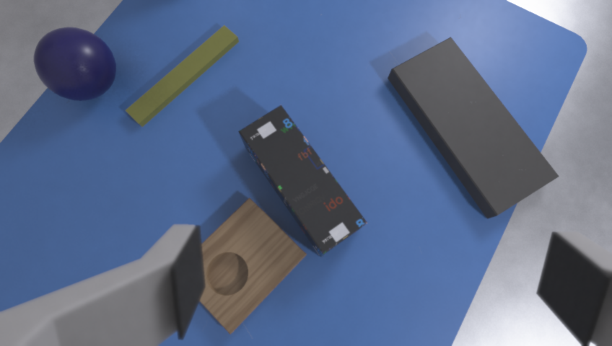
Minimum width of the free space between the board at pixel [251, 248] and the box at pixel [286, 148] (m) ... 0.007
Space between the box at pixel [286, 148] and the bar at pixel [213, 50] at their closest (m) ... 0.064
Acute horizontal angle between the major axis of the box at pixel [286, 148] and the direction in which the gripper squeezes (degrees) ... 54
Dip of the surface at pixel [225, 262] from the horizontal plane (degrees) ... 0
